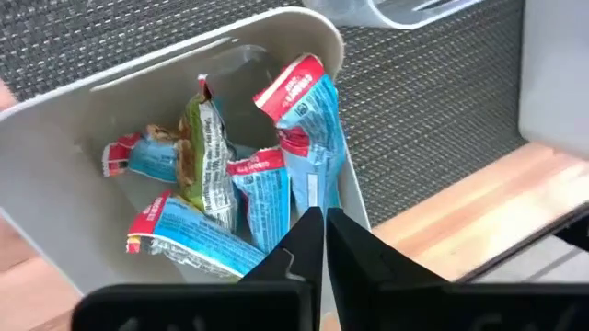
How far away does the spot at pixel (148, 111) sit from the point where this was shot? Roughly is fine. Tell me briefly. The range from the camera to the spot at pixel (148, 111) is 7 inches.
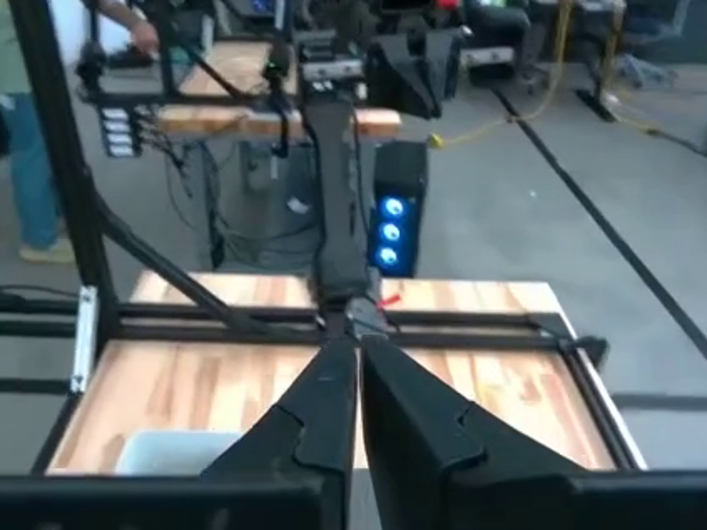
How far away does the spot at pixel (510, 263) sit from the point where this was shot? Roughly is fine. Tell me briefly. The range from the camera to the spot at pixel (510, 263) is 105 inches.
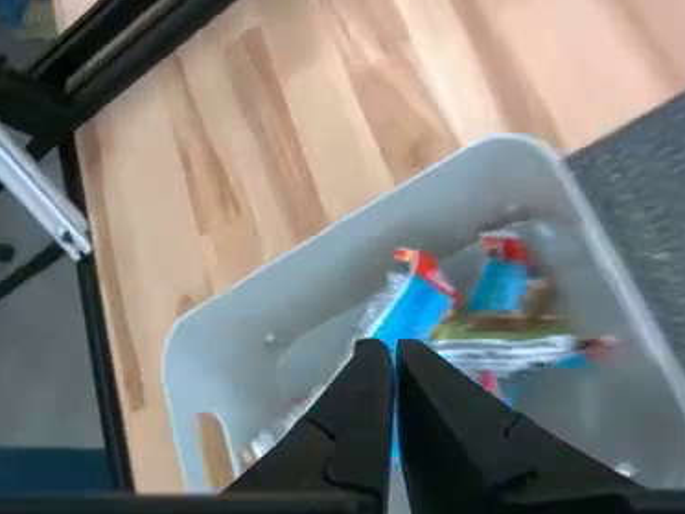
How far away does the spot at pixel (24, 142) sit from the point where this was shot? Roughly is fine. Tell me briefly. The range from the camera to the spot at pixel (24, 142) is 18 inches.
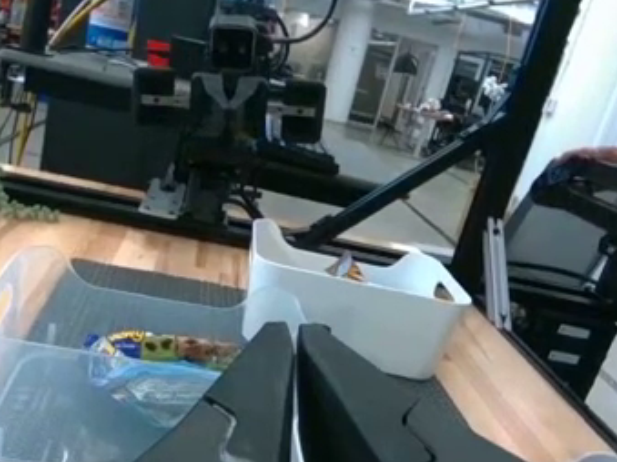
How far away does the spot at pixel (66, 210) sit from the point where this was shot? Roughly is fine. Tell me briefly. The range from the camera to the spot at pixel (66, 210) is 31 inches.
